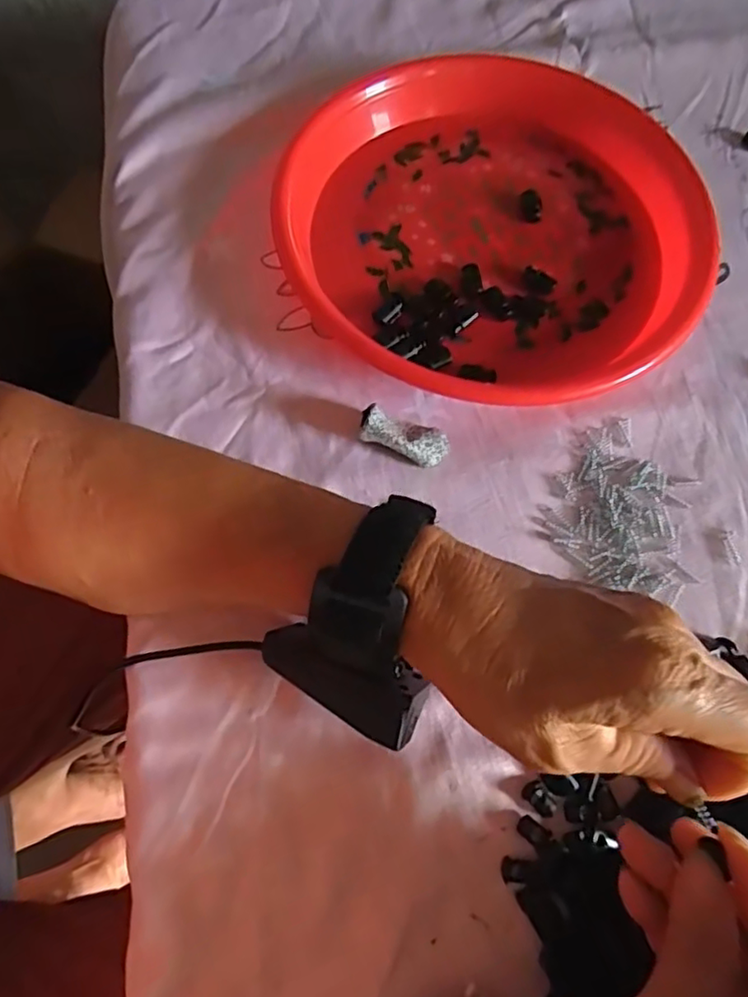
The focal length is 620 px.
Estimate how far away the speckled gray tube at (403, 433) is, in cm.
32.8
